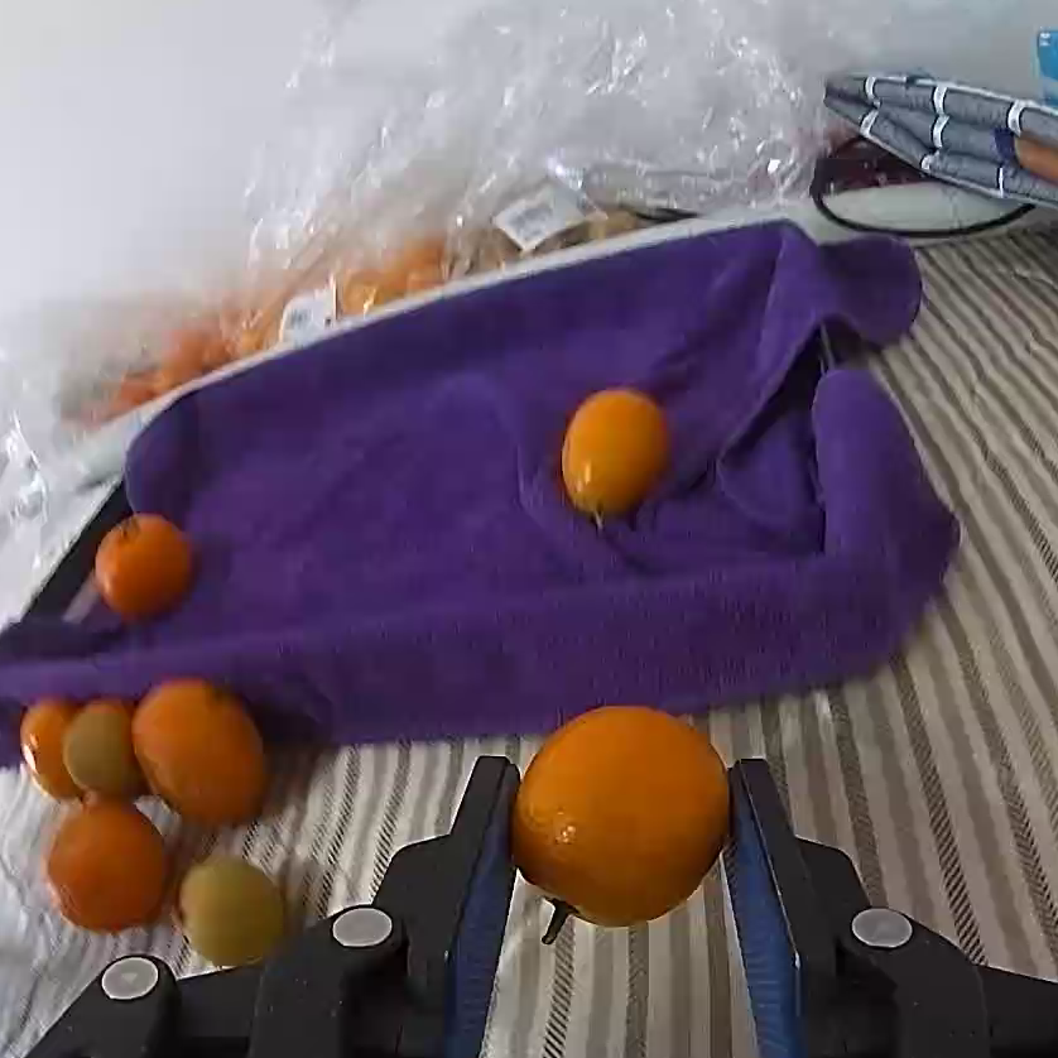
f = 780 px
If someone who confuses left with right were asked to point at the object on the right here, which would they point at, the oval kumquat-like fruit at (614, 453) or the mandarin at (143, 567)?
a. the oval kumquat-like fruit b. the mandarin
b
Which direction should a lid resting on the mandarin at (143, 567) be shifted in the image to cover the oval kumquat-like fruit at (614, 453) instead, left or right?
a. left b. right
b
